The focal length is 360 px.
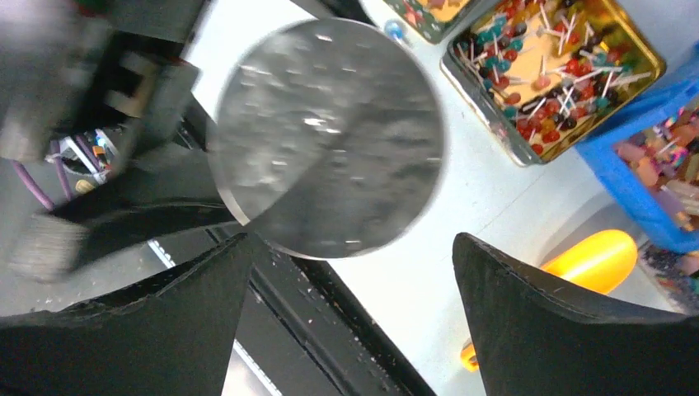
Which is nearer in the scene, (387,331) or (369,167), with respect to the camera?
(369,167)

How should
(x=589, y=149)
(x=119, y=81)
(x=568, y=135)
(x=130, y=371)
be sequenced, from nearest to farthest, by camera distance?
1. (x=130, y=371)
2. (x=119, y=81)
3. (x=589, y=149)
4. (x=568, y=135)

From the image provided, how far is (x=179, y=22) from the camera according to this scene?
0.12 meters

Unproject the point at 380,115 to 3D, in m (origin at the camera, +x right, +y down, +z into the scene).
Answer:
(0.009, -0.028, 0.120)

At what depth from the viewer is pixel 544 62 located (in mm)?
421

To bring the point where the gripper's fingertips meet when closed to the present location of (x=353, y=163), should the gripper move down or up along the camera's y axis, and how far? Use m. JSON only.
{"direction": "up", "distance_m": 0.030}

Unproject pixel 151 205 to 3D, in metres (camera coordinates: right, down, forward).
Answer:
(-0.067, 0.002, 0.117)

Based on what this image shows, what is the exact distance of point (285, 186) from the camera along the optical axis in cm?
13.0

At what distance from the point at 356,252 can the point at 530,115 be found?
373 millimetres

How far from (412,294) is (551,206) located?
20.0cm

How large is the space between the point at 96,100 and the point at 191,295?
75 mm

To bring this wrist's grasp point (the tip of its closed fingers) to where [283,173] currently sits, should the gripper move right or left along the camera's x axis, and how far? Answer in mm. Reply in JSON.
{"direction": "left", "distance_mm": 24}

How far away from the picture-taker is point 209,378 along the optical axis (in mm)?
109

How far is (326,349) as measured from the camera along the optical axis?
43.8 cm

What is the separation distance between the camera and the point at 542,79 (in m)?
0.42

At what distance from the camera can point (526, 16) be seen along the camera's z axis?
0.41 meters

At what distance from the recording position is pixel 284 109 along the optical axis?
125 mm

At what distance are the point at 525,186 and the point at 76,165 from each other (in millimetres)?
562

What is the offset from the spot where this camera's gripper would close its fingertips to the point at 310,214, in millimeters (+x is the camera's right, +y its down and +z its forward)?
(-15, -12, -19)

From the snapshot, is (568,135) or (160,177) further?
(568,135)

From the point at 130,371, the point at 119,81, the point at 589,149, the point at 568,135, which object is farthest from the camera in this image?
the point at 568,135

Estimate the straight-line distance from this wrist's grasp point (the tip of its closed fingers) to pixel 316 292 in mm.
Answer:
308

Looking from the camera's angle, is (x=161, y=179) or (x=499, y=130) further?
(x=499, y=130)

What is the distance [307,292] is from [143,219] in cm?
33.9

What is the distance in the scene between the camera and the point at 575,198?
16.86 inches

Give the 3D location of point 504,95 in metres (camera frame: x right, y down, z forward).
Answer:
(0.181, -0.122, 0.419)

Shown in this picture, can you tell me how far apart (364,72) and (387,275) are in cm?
35.0
